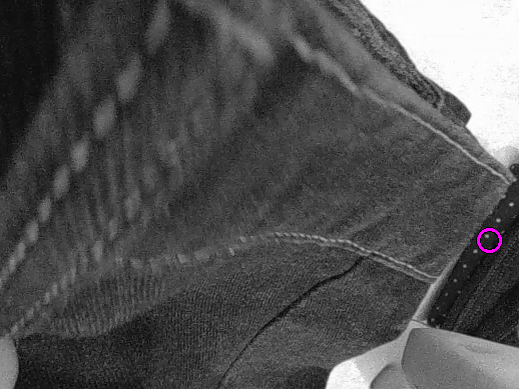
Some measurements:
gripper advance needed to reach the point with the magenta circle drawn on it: 9.1 inches.
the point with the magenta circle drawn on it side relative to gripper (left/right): Right.
